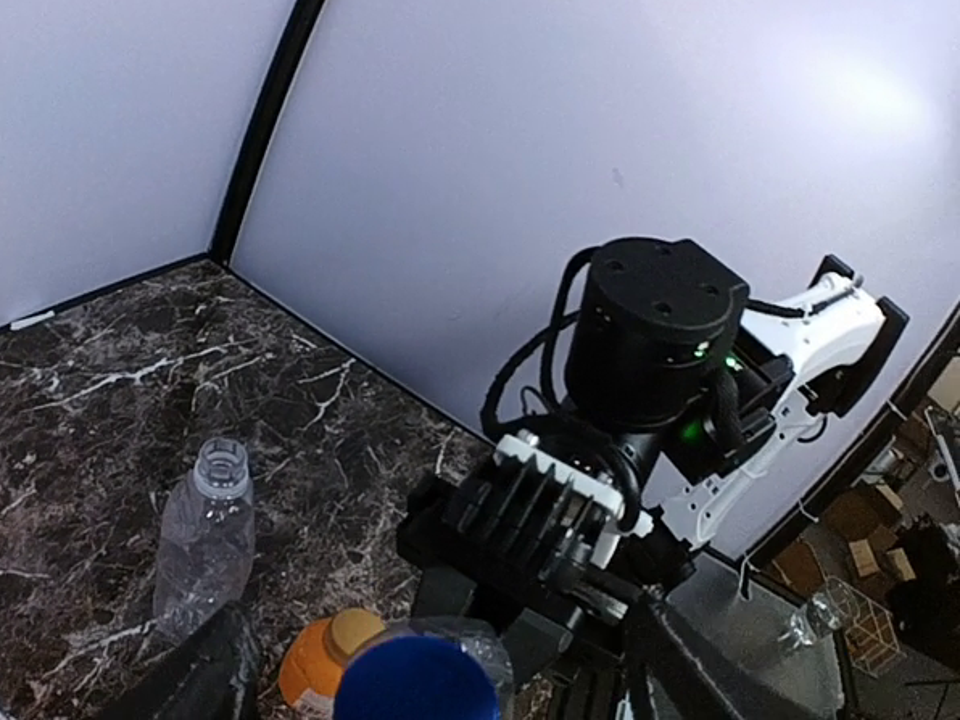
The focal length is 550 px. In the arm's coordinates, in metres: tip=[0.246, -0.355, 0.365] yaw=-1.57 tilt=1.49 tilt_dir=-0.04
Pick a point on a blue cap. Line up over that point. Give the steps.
Blue cap: at (414, 678)
Going straight down, the gripper lands at: (444, 628)
Error right in the picture ≈ -0.004 m
Error up in the picture ≈ -0.009 m
Picture right, in the arm's axes = (cos(yaw), sin(yaw)) = (cos(-1.57), sin(-1.57)) = (0.001, -1.000)
Picture up, in the arm's axes = (-sin(yaw), cos(yaw)) = (1.000, 0.001)
Move = error right · picture right + error up · picture up = -0.004 · (0.001, -1.000) + (-0.009) · (1.000, 0.001) = (-0.009, 0.004) m
New position = tip + move = (0.246, -0.355) + (-0.009, 0.004) = (0.237, -0.351) m
Distance to move = √((-0.009)² + 0.004²) = 0.010 m
Lined up already (within 0.02 m)? 0.010 < 0.02, so yes
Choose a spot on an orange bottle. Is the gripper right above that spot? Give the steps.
Orange bottle: at (313, 664)
Going straight down, the gripper lands at: (444, 628)
Error right in the picture ≈ 0.029 m (measured parallel to the ground, though from here the point appears left of the landing spot)
Error up in the picture ≈ 0.118 m (measured parallel to the ground, though from here the point appears below the landing spot)
Picture right, in the arm's axes = (cos(yaw), sin(yaw)) = (cos(-1.57), sin(-1.57)) = (0.001, -1.000)
Picture up, in the arm's axes = (-sin(yaw), cos(yaw)) = (1.000, 0.001)
Move = error right · picture right + error up · picture up = 0.029 · (0.001, -1.000) + 0.118 · (1.000, 0.001) = (0.118, -0.029) m
New position = tip + move = (0.246, -0.355) + (0.118, -0.029) = (0.364, -0.384) m
Distance to move = √(0.118² + (-0.029)²) = 0.122 m
Lined up (within 0.02 m)? 0.122 ≥ 0.02, so no
